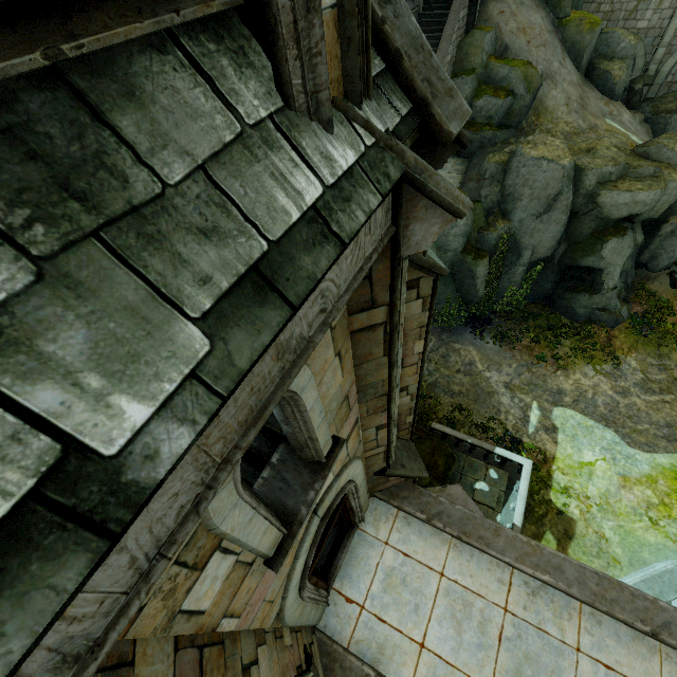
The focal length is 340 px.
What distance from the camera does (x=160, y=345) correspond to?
1164mm

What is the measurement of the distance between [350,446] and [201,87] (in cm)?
465

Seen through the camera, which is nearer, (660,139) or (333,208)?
(333,208)

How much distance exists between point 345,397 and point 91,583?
3.13 meters

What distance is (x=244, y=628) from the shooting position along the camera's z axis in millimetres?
3453

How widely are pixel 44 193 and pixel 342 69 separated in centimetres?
166

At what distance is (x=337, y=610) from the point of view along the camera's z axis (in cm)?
715

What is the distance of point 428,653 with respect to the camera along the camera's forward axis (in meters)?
6.60

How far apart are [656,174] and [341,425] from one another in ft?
64.3

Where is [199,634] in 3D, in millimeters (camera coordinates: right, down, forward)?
(-1069, 2272, 2602)

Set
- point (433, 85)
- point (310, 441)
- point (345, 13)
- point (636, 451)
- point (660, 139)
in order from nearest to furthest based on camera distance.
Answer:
point (345, 13), point (310, 441), point (433, 85), point (636, 451), point (660, 139)

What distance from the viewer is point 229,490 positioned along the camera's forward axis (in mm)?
2266

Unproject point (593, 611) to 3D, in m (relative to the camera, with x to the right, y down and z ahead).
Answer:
(5.09, 5.44, 6.74)

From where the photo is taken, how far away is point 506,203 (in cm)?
1617

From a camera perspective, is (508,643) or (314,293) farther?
(508,643)

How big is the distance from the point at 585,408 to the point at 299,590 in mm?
16208

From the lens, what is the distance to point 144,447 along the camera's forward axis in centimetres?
110

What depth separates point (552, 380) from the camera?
16.8 metres

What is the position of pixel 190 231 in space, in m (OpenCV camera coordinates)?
(-0.57, -0.41, 1.30)

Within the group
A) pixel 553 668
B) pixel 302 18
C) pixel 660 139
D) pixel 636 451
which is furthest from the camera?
pixel 660 139

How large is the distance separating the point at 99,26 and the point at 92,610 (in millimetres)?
1987

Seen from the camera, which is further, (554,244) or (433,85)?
(554,244)

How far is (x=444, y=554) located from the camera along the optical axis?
24.9 ft
